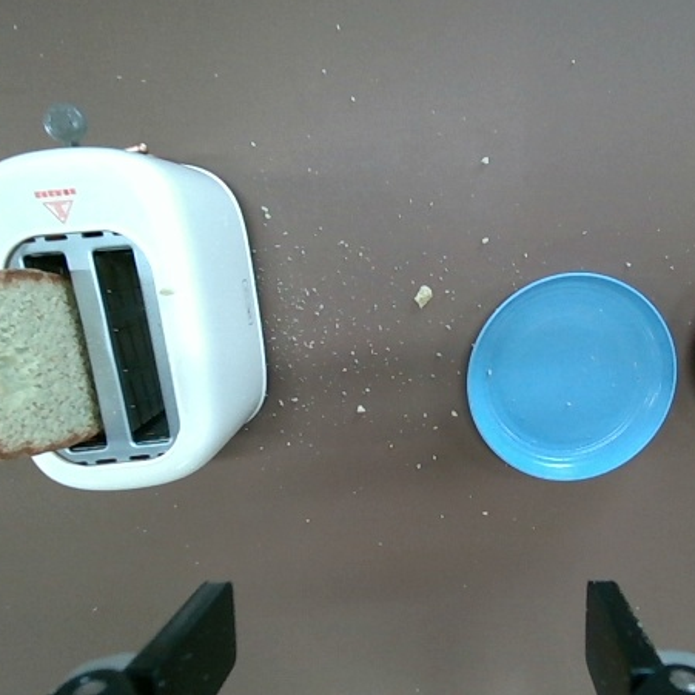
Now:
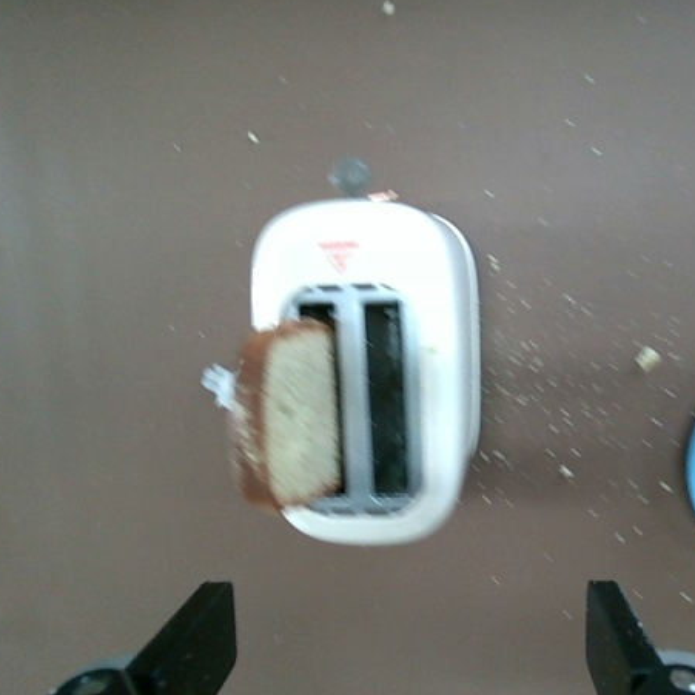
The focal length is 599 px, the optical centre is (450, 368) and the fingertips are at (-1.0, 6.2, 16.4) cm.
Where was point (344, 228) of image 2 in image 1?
[60, 176]
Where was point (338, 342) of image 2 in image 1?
[74, 292]
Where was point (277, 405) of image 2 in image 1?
out of view
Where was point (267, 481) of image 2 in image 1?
out of view
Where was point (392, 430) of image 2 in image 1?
[150, 377]
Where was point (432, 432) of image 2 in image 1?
[180, 371]
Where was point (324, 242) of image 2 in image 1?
[40, 191]
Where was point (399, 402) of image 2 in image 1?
[150, 348]
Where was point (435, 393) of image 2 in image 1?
[177, 333]
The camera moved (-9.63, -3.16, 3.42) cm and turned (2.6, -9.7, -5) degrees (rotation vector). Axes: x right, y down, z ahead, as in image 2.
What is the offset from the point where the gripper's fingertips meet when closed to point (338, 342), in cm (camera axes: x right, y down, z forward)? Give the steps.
Match in image 1: (74, 292)
Lens distortion: small
Corrected for the turn = (74, 292) rotated by (-2.6, 9.7, 5) degrees = (210, 299)
Disparity in x = 210 - 338 = -128 px
Pixels from centre = 210 - 450 = -240 px
Depth = (focal length * move right - pixels from centre * move ahead) / disparity = (599 * (-9.63) - (-240) * 3.42) / (-128) = (-5768.37 - (-820.8)) / (-128) = -4947.57 / (-128) = 38.7 cm
Right of the camera = (x - centre x) * depth / focal length = (338 - 450) * 38.7 / 599 = -7.2 cm
Down from the camera = (y - centre y) * depth / focal length = (342 - 368) * 38.7 / 599 = -1.7 cm
From the fingertips = (right, down, depth) - fingertips = (-7.2, -1.7, 38.7) - (-1.0, 6.2, 16.4) = (-6.2, -7.9, 22.3) cm
Would the fingertips close on that exact spot? no
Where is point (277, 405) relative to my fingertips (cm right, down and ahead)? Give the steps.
Match in image 1: out of view, so can't triangulate
Depth by eye ~ 31.4 cm
Right of the camera = (x - centre x) * depth / focal length = (277 - 450) * 31.4 / 599 = -9.1 cm
Down from the camera = (y - centre y) * depth / focal length = (405 - 368) * 31.4 / 599 = 1.9 cm
From the fingertips = (right, down, depth) - fingertips = (-9.1, 1.9, 31.4) - (-1.0, 6.2, 16.4) = (-8.1, -4.3, 15.0) cm
Would the fingertips close on that exact spot? no
